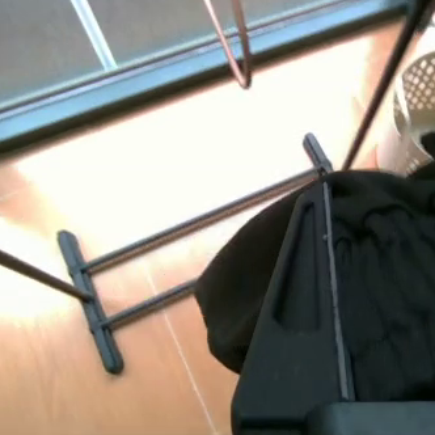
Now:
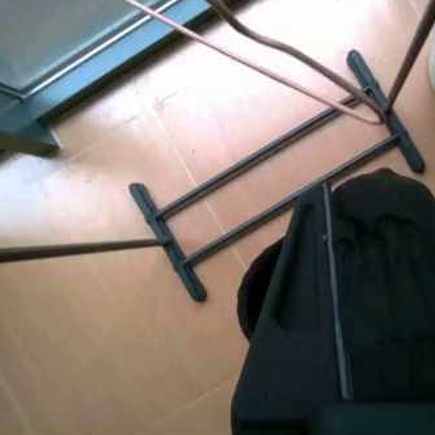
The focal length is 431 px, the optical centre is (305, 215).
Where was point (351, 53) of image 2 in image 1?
[308, 135]
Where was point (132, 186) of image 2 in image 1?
[61, 233]
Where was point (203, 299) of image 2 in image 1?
[118, 371]
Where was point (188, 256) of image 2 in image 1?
[109, 316]
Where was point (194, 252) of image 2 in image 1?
[118, 312]
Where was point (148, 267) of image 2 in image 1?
[57, 329]
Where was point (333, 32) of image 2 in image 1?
[290, 117]
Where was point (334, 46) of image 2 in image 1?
[290, 129]
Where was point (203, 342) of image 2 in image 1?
[108, 427]
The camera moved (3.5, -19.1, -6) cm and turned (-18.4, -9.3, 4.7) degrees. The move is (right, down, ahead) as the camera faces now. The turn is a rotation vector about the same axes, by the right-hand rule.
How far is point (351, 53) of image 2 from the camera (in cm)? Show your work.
Same point in image 1: (308, 135)
Lens distortion: small
Corrected for the turn = (308, 135) rotated by (18.4, 9.3, -4.7) degrees = (370, -29)
Disparity in y = -29 - 53 = -82 px
Pixels from centre = -29 - 215 = -244 px
Depth = (focal length * move down - pixels from centre * move ahead) / disparity = (431 * (-19.1) - (-244) * (-6)) / (-82) = (-8232.1 - 1464) / (-82) = -9696.1 / (-82) = 118.2 cm
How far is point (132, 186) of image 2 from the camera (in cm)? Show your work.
Same point in image 1: (61, 233)
Lens distortion: small
Corrected for the turn = (61, 233) rotated by (18.4, 9.3, -4.7) degrees = (137, 112)
Disparity in y = 112 - 186 = -74 px
Pixels from centre = 112 - 215 = -103 px
Depth = (focal length * move down - pixels from centre * move ahead) / disparity = (431 * (-19.1) - (-103) * (-6)) / (-74) = (-8232.1 - 618) / (-74) = -8850.1 / (-74) = 119.6 cm
